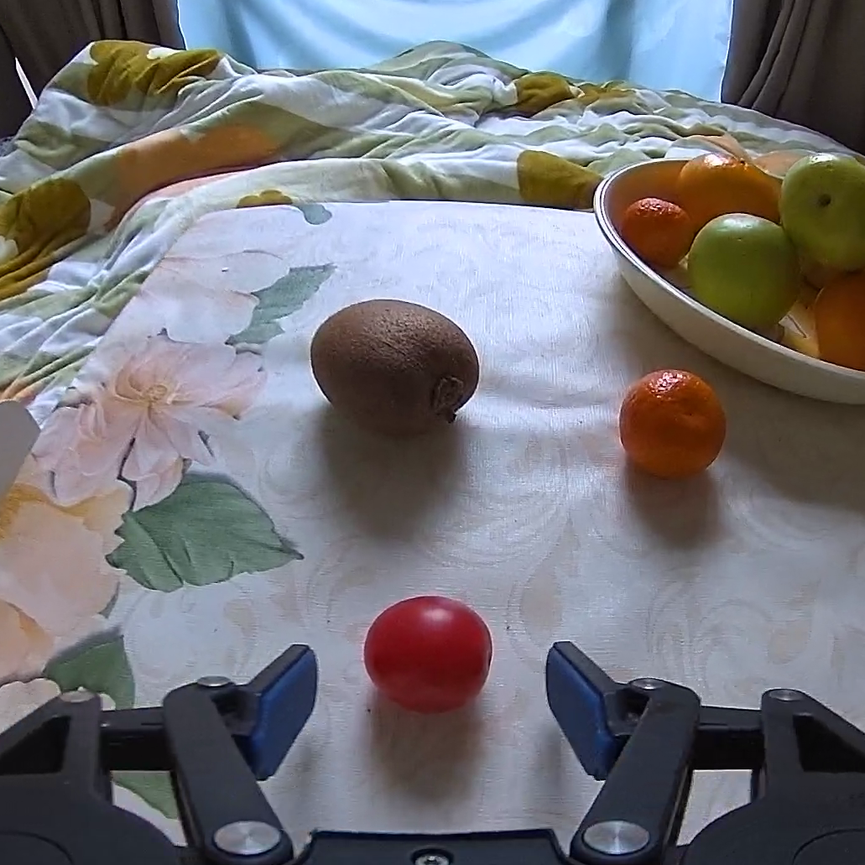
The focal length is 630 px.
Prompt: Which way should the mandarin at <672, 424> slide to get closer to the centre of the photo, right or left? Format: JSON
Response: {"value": "left"}

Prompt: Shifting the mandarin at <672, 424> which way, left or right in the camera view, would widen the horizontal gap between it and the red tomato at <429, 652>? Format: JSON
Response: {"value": "right"}

